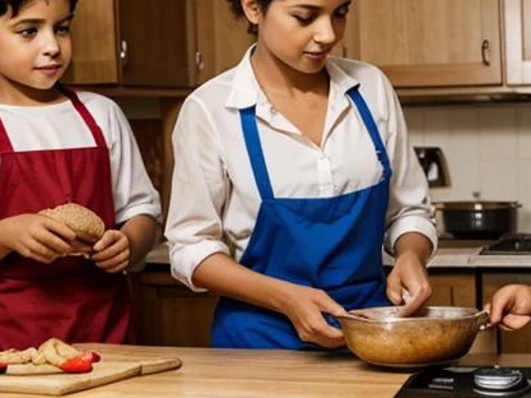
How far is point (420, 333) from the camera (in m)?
1.28
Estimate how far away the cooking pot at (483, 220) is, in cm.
312.1
